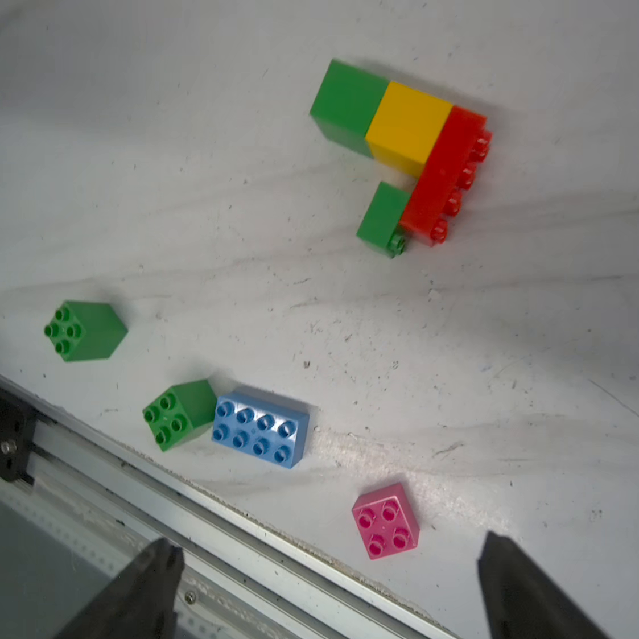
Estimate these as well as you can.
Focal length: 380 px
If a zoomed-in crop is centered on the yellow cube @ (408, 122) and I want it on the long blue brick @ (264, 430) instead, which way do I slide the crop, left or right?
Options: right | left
left
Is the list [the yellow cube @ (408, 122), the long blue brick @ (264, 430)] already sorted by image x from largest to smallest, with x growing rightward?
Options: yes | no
yes
